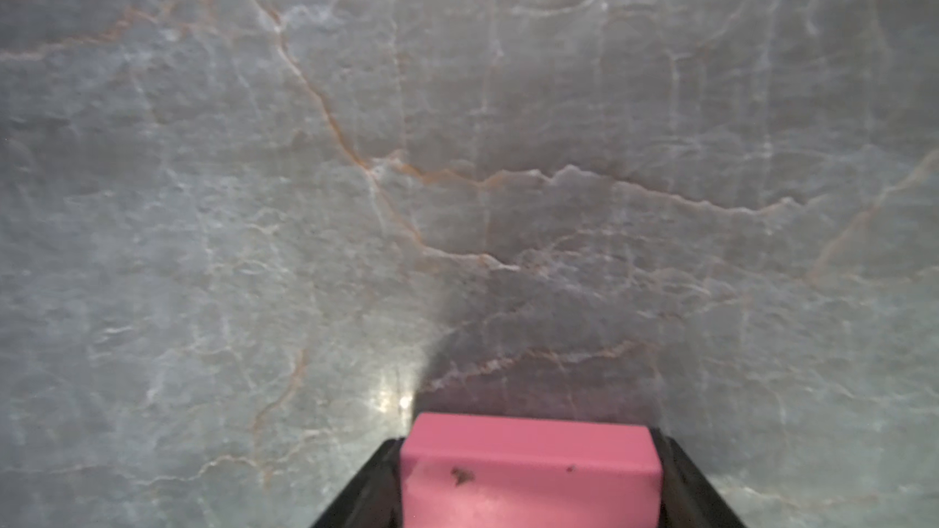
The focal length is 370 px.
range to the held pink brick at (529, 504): 8.4 centimetres.
